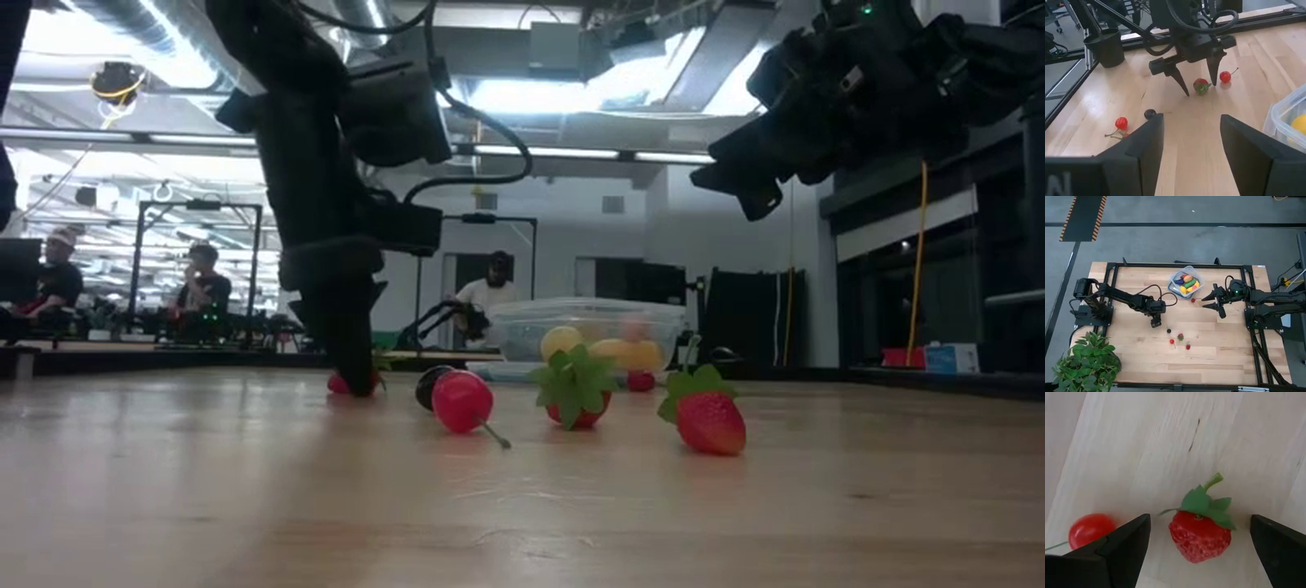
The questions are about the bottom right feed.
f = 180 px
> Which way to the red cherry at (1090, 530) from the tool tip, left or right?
left
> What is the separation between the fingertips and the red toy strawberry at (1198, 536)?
around 22 millimeters
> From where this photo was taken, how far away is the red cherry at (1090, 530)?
around 94 millimeters
